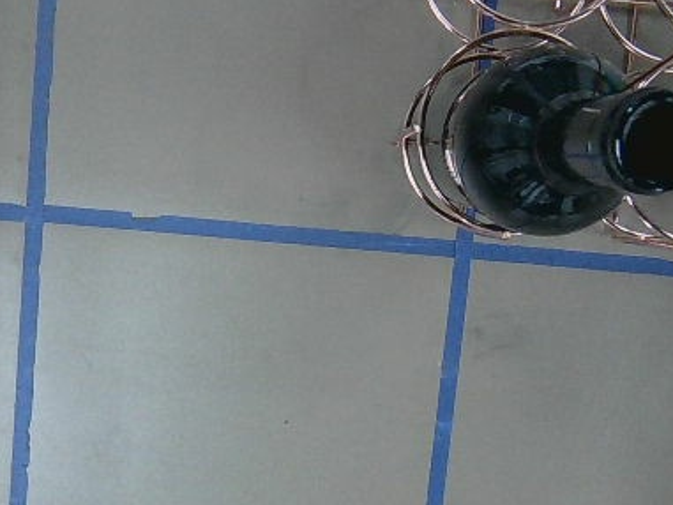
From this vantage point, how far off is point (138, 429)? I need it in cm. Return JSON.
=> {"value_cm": 47.5}
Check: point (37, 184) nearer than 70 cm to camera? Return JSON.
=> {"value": true}
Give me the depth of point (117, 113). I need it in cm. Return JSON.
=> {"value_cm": 46.3}
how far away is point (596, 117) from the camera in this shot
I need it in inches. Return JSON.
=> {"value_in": 9.1}
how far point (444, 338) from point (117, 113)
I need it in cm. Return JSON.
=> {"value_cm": 22.6}
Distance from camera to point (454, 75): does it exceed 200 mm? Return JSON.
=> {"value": true}
